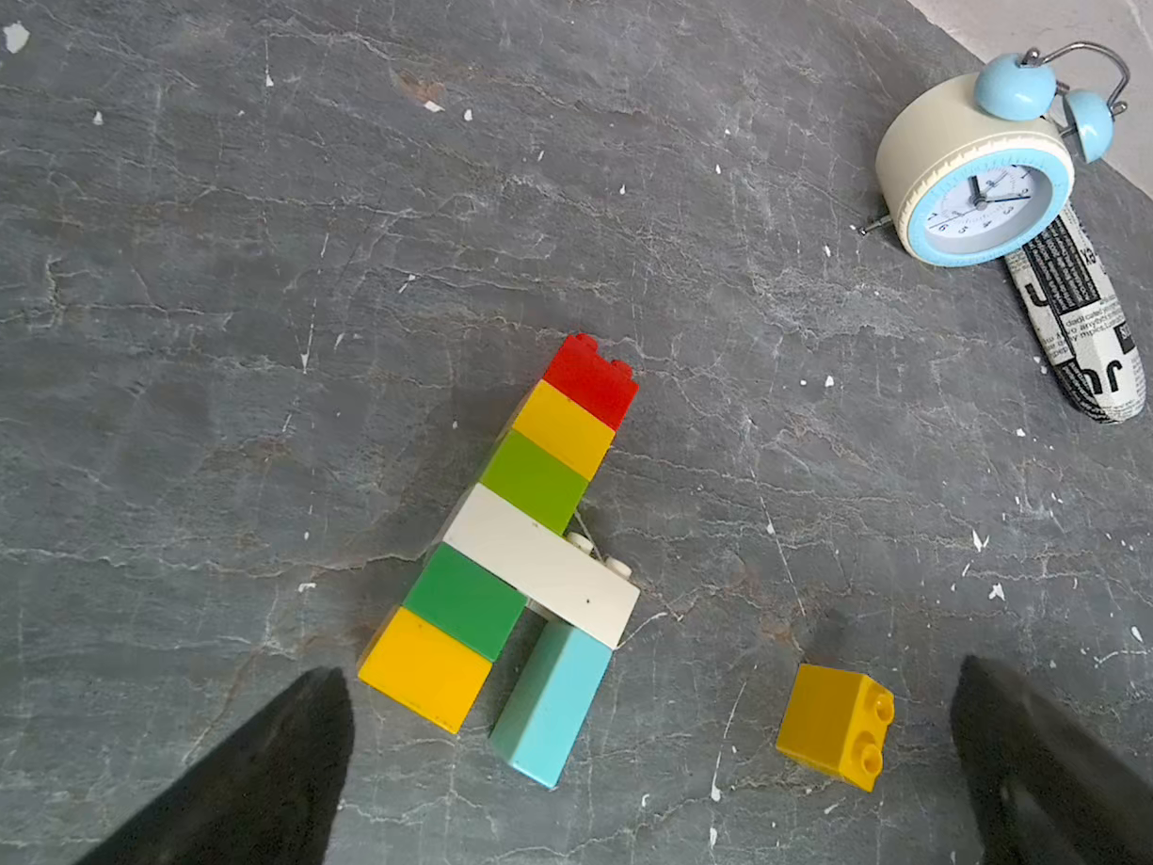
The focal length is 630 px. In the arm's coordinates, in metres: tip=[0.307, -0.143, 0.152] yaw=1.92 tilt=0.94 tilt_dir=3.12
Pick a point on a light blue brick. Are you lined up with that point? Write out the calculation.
Light blue brick: at (553, 702)
Spot straight below the gripper: (491, 669)
Gap right in the image ~ 0.019 m
Gap up in the image ~ -0.008 m
Image right, in the arm's axes = (cos(yaw), sin(yaw)) = (cos(1.92), sin(1.92)) = (-0.342, 0.940)
Image up, in the arm's axes = (-sin(yaw), cos(yaw)) = (-0.940, -0.342)
Move = gap right * image right + gap up * image up = 0.019 * (-0.342, 0.940) + (-0.008) * (-0.940, -0.342) = (0.001, 0.021) m
Target = tip + move = (0.307, -0.143) + (0.001, 0.021) = (0.308, -0.122) m
Distance to move = sqrt(0.001**2 + 0.021**2) = 0.021 m
Lined up (within 0.02 m)? 0.021 >= 0.02, so no
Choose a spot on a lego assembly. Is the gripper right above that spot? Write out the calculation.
Lego assembly: at (525, 527)
Spot straight below the gripper: (491, 669)
Gap right in the image ~ 0.008 m
Gap up in the image ~ 0.039 m
Image right, in the arm's axes = (cos(yaw), sin(yaw)) = (cos(1.92), sin(1.92)) = (-0.342, 0.940)
Image up, in the arm's axes = (-sin(yaw), cos(yaw)) = (-0.940, -0.342)
Move = gap right * image right + gap up * image up = 0.008 * (-0.342, 0.940) + 0.039 * (-0.940, -0.342) = (-0.039, -0.006) m
Target = tip + move = (0.307, -0.143) + (-0.039, -0.006) = (0.268, -0.149) m
Distance to move = sqrt((-0.039)**2 + (-0.006)**2) = 0.039 m
Lined up (within 0.02 m)? 0.039 >= 0.02, so no
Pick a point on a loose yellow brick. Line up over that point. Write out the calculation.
Loose yellow brick: at (838, 726)
Spot straight below the gripper: (491, 669)
Gap right in the image ~ 0.124 m
Gap up in the image ~ -0.021 m
Image right, in the arm's axes = (cos(yaw), sin(yaw)) = (cos(1.92), sin(1.92)) = (-0.342, 0.940)
Image up, in the arm's axes = (-sin(yaw), cos(yaw)) = (-0.940, -0.342)
Move = gap right * image right + gap up * image up = 0.124 * (-0.342, 0.940) + (-0.021) * (-0.940, -0.342) = (-0.023, 0.124) m
Target = tip + move = (0.307, -0.143) + (-0.023, 0.124) = (0.284, -0.019) m
Distance to move = sqrt((-0.023)**2 + 0.124**2) = 0.126 m
Already lined up (within 0.02 m)? 0.126 >= 0.02, so no
